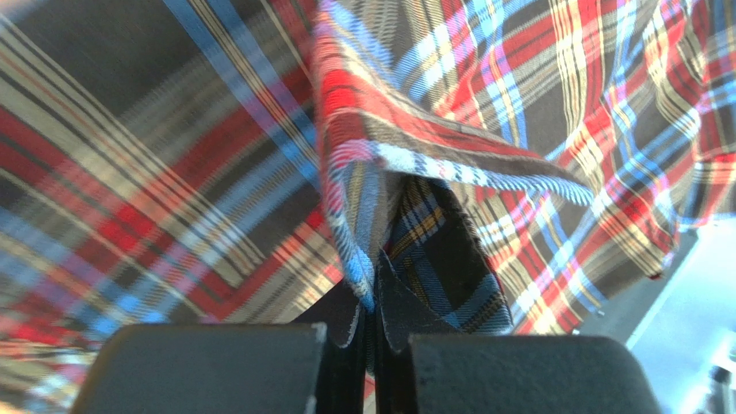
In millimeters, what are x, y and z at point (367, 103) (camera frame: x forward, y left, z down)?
(120, 2, -35)

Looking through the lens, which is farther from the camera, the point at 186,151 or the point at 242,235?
the point at 242,235

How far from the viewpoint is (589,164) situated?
325mm

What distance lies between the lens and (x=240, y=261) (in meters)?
0.19

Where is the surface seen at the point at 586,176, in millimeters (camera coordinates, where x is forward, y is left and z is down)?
(328, -189, -30)

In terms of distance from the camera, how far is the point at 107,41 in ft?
0.47

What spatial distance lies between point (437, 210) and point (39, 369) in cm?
18.5

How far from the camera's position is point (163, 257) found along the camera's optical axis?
0.572 feet

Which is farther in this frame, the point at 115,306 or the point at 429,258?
the point at 115,306

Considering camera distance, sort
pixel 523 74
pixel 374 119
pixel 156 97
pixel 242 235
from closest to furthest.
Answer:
pixel 374 119, pixel 156 97, pixel 242 235, pixel 523 74

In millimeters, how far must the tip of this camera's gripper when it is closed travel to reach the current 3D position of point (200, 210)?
88

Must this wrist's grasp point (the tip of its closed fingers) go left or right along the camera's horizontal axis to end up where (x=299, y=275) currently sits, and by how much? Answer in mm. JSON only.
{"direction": "left", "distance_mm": 41}

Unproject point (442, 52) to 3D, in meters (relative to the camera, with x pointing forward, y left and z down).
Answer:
(0.185, -0.034, -0.079)

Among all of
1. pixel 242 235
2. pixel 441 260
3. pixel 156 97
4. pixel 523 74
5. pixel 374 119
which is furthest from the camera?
pixel 523 74

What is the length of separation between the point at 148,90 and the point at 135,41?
19 mm

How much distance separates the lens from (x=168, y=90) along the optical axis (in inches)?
6.21

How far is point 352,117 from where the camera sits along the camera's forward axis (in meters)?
0.11

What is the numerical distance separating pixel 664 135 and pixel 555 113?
197 mm

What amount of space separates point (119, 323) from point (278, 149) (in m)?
0.11

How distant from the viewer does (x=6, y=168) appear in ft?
0.46

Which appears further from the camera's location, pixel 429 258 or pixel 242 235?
pixel 242 235

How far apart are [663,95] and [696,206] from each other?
177 millimetres

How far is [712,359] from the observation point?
67.5 centimetres

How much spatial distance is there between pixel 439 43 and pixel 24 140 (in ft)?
0.59

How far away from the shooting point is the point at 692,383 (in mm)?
654

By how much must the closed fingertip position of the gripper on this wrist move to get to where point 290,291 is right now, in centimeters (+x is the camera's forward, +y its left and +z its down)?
(6.4, 4.7, 2.7)

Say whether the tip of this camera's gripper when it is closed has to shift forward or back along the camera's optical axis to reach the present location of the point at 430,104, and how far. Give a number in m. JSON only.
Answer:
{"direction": "forward", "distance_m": 0.039}
